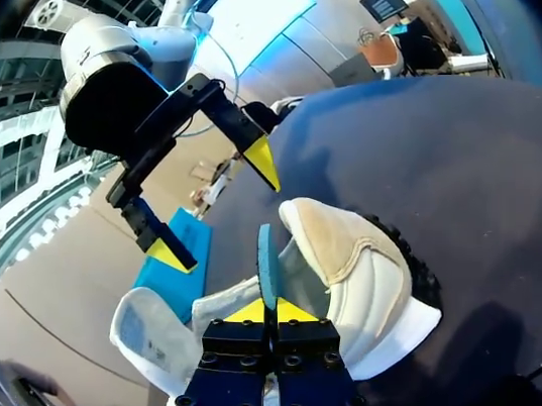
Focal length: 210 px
**Is the surface at column 407, row 141 or is the surface at column 299, row 87 the farther one from the camera?**
surface at column 299, row 87

**From this vantage point, how far off is the surface at column 401, row 122, in centimetres? Number only.**
25.9

**Find the distance between the surface at column 185, row 321 and the camera. In centimetres, please. Number only.**
40.9

**For this image, determine the depth of the surface at column 320, row 327. In centimetres, please. Number only.**
7.6

